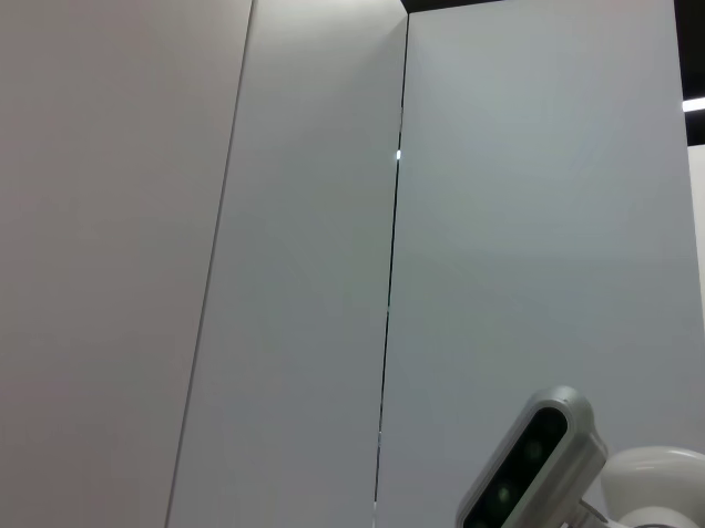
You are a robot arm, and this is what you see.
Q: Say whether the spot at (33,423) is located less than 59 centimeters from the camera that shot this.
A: yes
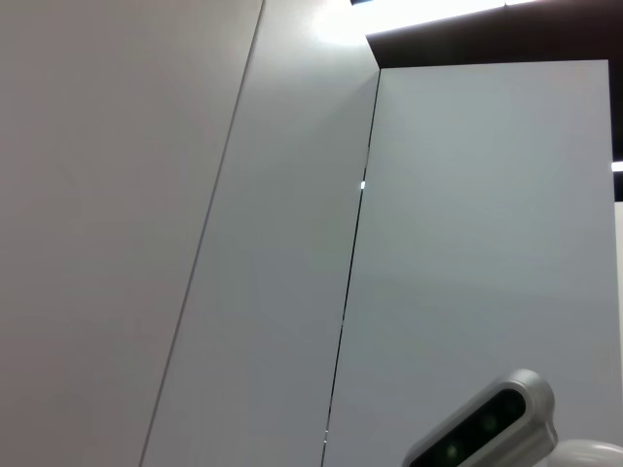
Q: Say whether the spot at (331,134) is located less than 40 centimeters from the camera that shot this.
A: no
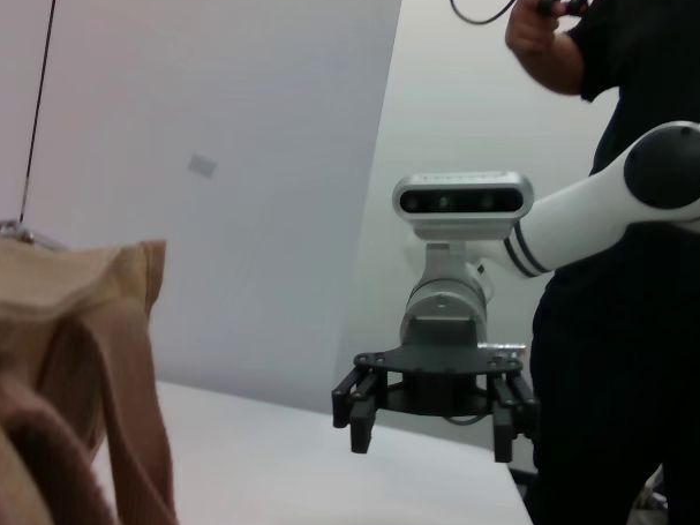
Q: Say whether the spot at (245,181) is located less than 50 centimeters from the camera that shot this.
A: no
